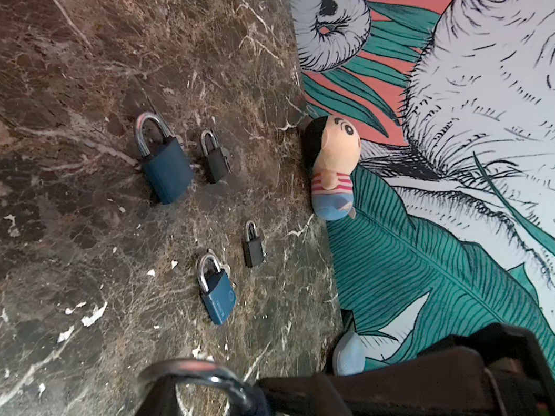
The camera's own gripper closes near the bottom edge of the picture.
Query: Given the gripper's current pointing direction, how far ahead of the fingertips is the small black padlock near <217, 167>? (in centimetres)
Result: 28.4 centimetres
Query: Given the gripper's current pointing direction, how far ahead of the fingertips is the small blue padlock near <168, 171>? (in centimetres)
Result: 21.1 centimetres
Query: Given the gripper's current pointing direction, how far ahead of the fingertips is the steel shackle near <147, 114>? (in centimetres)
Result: 22.6 centimetres
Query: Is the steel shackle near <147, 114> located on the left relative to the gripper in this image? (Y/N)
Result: Y
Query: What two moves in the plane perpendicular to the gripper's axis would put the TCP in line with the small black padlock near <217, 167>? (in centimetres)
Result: left by 1.6 centimetres, down by 6.0 centimetres
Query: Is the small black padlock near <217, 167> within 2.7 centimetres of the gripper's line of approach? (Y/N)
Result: N
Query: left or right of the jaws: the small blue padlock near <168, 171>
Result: left
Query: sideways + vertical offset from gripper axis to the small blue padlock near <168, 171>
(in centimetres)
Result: left by 5.4 centimetres, down by 3.2 centimetres
